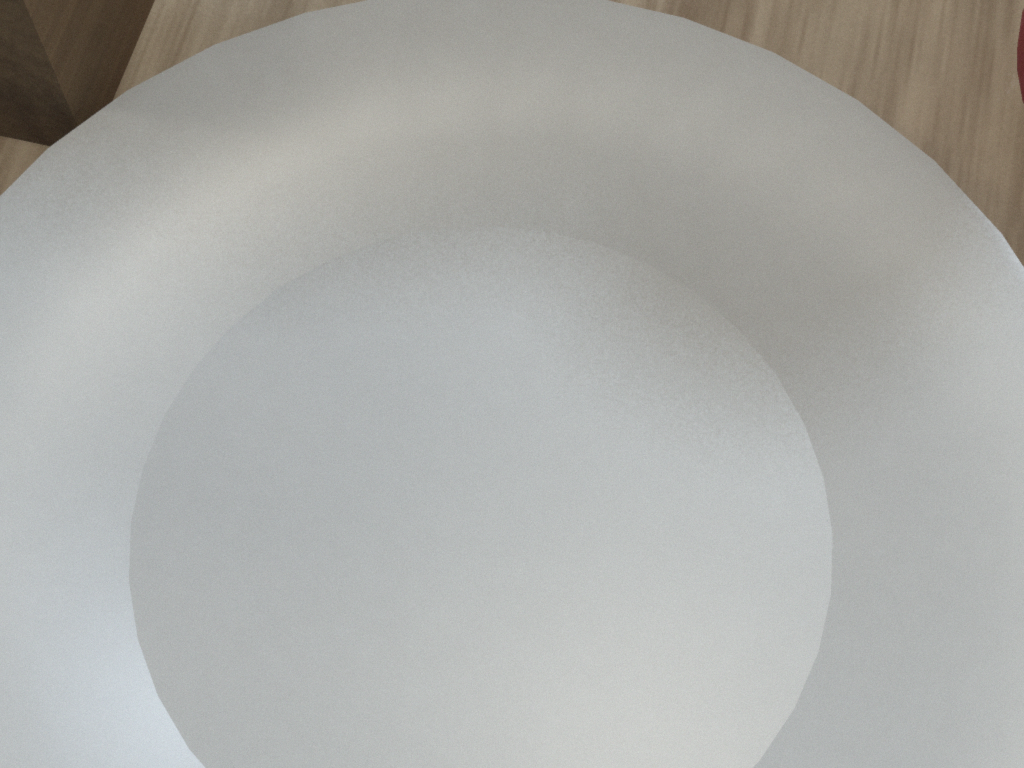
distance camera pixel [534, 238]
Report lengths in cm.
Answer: 32.3 cm
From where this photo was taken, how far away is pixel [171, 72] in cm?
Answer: 32.4 cm
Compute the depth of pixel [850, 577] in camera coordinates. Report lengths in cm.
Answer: 29.2 cm
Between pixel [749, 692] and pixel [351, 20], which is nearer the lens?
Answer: pixel [749, 692]
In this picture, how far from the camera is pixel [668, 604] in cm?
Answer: 29.1 cm
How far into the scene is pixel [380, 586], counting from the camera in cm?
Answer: 29.3 cm
